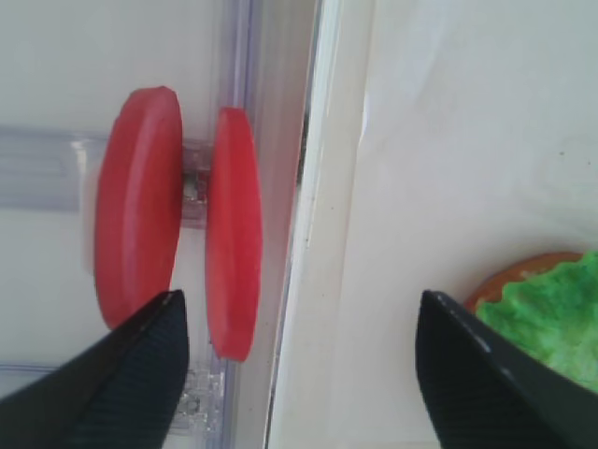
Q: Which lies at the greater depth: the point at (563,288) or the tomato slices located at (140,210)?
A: the point at (563,288)
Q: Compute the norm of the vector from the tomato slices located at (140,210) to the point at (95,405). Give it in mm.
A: about 56 mm
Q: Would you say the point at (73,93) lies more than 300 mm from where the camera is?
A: no
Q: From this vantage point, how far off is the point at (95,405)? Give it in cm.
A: about 7.0 cm
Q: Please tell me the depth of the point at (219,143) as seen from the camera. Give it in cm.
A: about 13.7 cm
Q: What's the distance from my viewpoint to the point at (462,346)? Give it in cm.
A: about 9.2 cm
